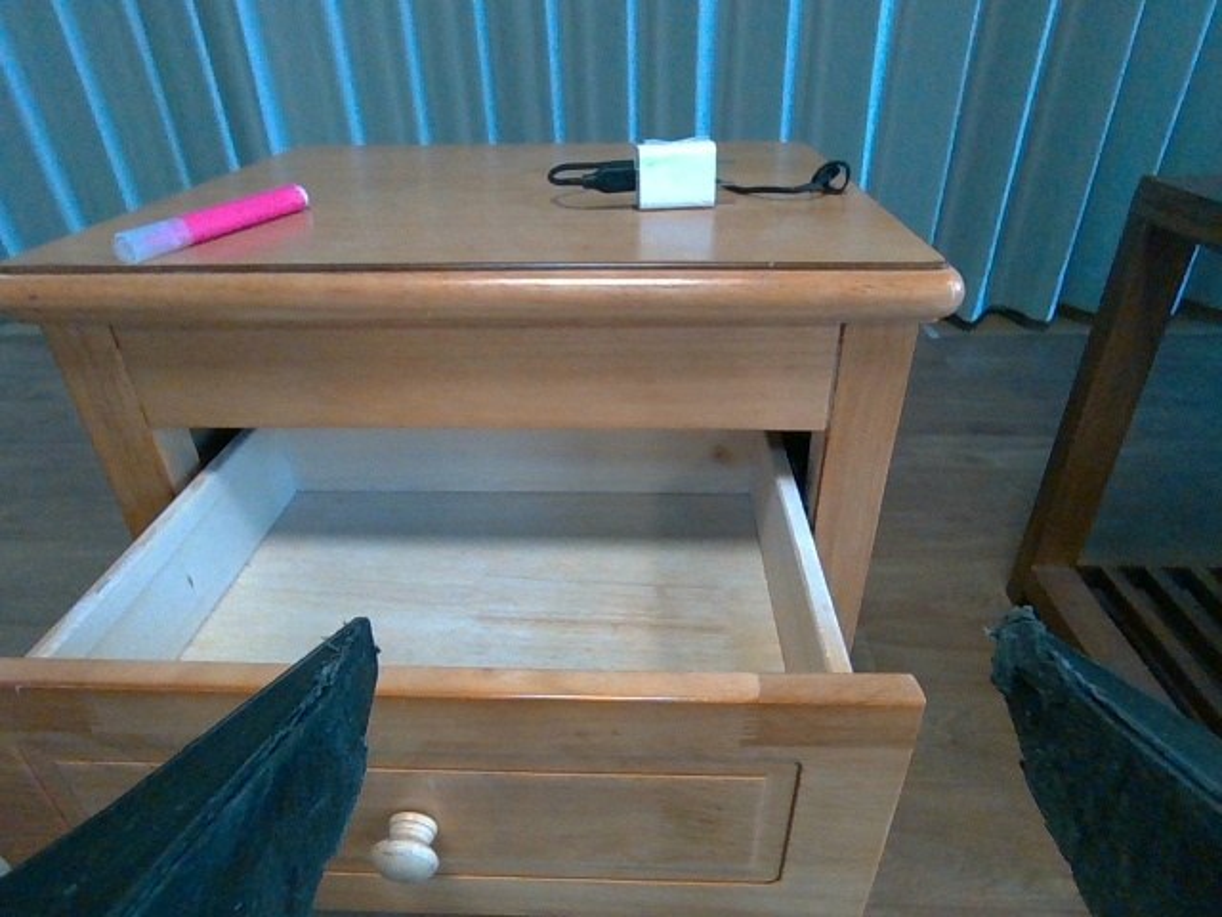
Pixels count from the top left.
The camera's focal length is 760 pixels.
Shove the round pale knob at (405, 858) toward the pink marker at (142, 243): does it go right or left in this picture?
left

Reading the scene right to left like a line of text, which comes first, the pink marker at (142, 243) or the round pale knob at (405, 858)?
the round pale knob

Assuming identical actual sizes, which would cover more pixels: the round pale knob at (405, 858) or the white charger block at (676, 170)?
the round pale knob

